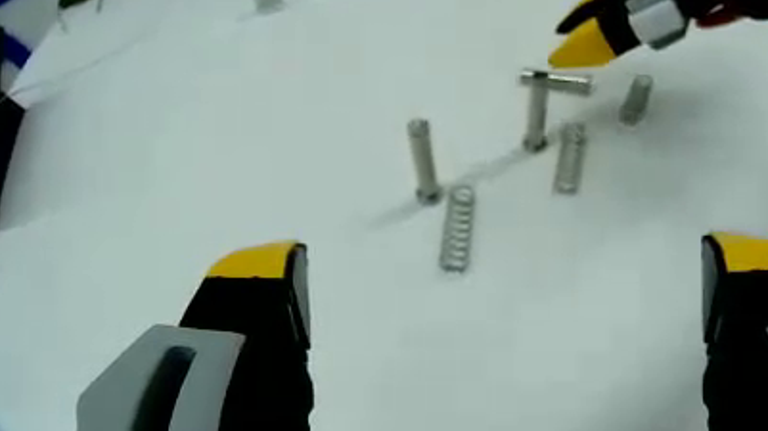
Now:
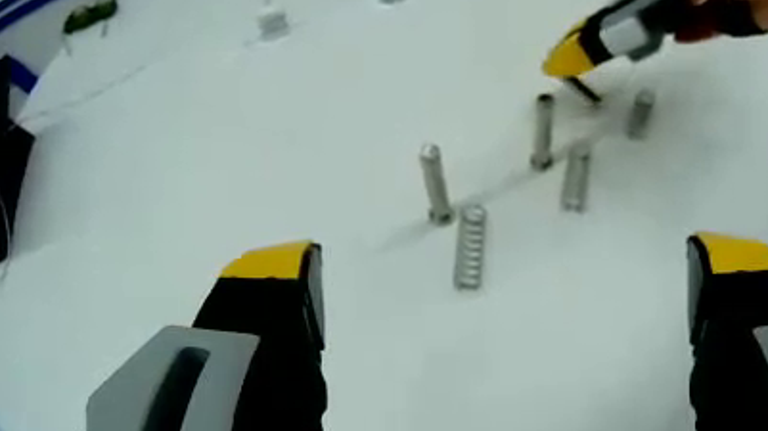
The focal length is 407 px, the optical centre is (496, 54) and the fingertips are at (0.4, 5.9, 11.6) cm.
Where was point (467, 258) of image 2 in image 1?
[455, 239]
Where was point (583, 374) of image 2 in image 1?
[573, 367]
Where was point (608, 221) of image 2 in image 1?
[602, 206]
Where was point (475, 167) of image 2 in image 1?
[466, 145]
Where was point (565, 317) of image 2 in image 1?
[556, 304]
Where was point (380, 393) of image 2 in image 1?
[362, 379]
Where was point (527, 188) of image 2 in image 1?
[519, 170]
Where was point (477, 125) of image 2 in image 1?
[470, 103]
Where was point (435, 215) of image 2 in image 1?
[422, 194]
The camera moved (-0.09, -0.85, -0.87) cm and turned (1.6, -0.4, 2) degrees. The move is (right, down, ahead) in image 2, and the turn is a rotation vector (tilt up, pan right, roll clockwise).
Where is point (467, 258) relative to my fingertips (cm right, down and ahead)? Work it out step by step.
In image 1: (455, 239)
Lens distortion: too large to triangulate
Depth: about 21.3 cm
Right of the camera: about -1.6 cm
Down from the camera: about 11.8 cm
Offset = (right, down, depth) - fingertips = (-1.6, 11.8, 21.3) - (0.4, 5.9, 11.6) = (-2.0, 5.9, 9.7) cm
Is that point where the fingertips would close? no
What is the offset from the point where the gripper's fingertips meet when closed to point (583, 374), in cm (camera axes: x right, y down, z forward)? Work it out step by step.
In image 1: (573, 367)
Lens distortion: too large to triangulate
Depth: about 15.0 cm
Right of the camera: about 4.2 cm
Down from the camera: about 15.7 cm
Offset = (right, down, depth) - fingertips = (4.2, 15.7, 15.0) - (0.4, 5.9, 11.6) = (3.8, 9.8, 3.4) cm
Is that point where the fingertips would close? no
